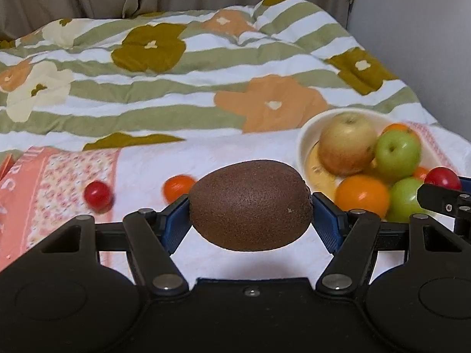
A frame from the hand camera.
Operator: If the lens is focused on the brown kiwi, should I tell the photographer to turn the focus nearer or farther to sharpen the red tomato at 97,194?
Options: nearer | farther
Robot: farther
Operator: Counting sideways only, which of the red tomato at 97,194 or the brown kiwi sits farther from the right side of the frame?
Options: the brown kiwi | the red tomato
Robot: the red tomato
Operator: With only the camera's flash lighting them and equally reflective surfaces, which should I tell someone will look brighter, the red tomato at 97,194 or the brown kiwi?
Options: the red tomato | the brown kiwi
Robot: the brown kiwi
Operator: Going straight to the red tomato at 97,194 from the brown kiwi, does the wrist move toward the image's left or right side?
Options: right | left
Robot: left
